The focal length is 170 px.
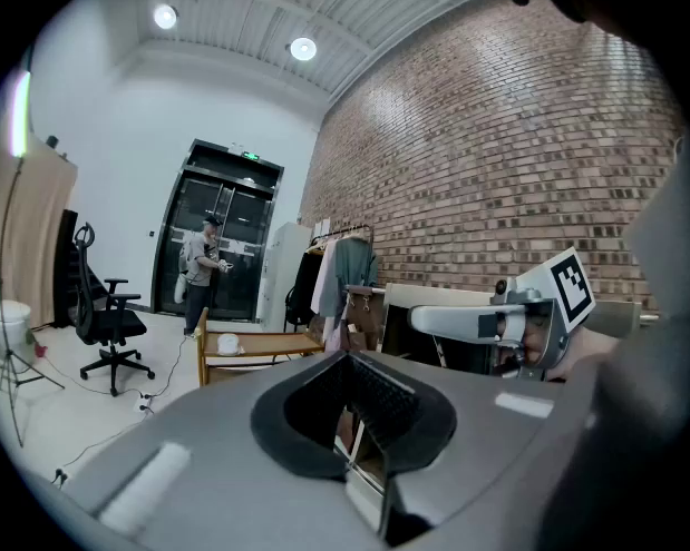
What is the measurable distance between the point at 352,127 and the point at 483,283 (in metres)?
2.802

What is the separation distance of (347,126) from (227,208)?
2.655 metres

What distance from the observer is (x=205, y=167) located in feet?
7.607

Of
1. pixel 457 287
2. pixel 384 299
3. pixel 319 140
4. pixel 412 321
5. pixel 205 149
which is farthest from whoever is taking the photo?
pixel 319 140

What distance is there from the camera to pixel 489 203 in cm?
73.8

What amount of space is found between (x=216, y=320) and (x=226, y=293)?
547 millimetres

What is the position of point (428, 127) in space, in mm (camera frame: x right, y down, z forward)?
(723, -1269, 1071)

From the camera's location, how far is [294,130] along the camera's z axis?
3.147m

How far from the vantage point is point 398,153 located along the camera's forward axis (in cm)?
133.2

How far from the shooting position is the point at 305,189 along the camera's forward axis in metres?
3.288

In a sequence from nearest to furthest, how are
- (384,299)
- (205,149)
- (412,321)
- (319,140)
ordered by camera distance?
(412,321) < (384,299) < (205,149) < (319,140)

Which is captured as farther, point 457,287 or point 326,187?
point 326,187

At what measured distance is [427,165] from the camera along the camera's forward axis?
3.561 feet

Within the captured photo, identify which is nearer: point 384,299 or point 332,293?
point 384,299

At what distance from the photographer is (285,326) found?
1.867 meters

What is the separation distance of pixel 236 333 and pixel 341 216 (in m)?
1.634

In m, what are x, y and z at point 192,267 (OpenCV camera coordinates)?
(-1.902, -0.090, 1.665)

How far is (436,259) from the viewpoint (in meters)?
0.988

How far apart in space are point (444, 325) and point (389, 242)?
1.267 meters

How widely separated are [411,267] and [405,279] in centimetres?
9.9

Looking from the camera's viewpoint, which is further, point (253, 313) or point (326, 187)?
point (253, 313)

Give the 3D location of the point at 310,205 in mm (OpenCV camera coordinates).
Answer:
(-627, -1281, 2890)

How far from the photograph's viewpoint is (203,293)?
73.10 inches
